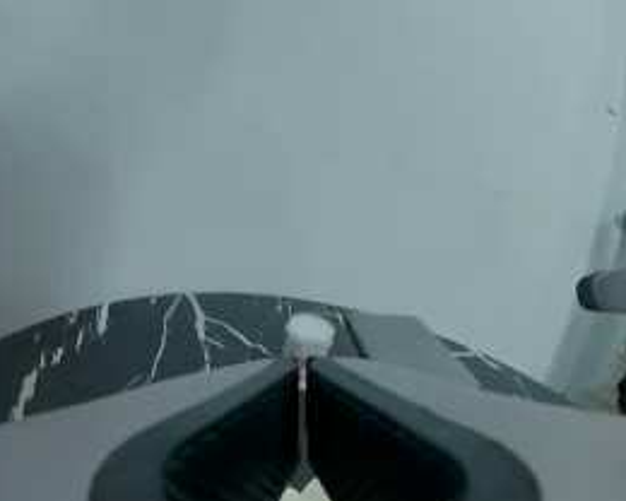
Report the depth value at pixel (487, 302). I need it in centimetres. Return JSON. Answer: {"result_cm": 101.8}
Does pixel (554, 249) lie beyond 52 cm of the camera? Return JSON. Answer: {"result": true}
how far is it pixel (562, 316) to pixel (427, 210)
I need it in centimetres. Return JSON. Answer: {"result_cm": 92.8}
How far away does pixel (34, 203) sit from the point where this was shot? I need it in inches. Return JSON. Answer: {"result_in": 19.1}
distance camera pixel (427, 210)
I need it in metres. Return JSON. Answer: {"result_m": 0.817}
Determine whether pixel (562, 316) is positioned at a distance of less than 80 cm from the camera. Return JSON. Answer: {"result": false}
